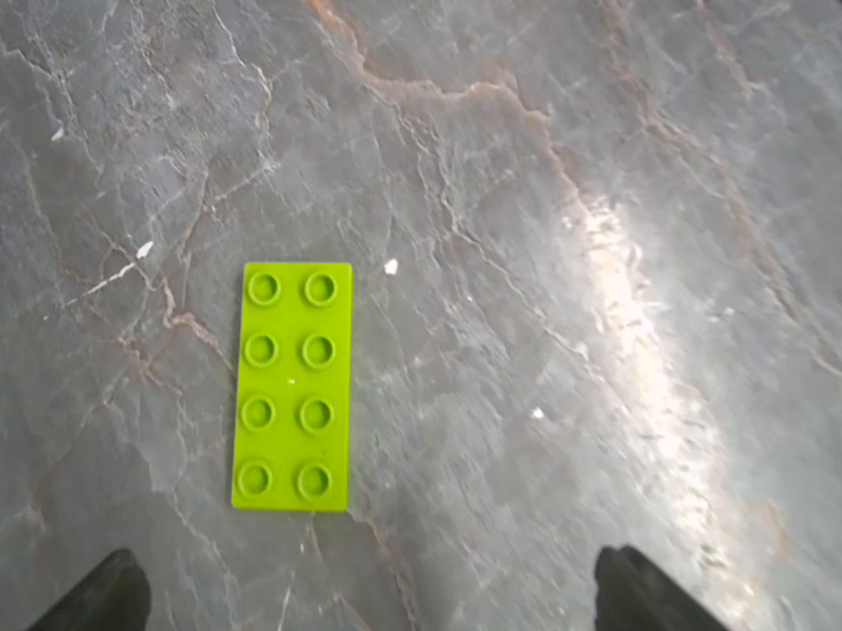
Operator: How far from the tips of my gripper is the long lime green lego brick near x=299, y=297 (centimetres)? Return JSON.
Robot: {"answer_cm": 7.3}
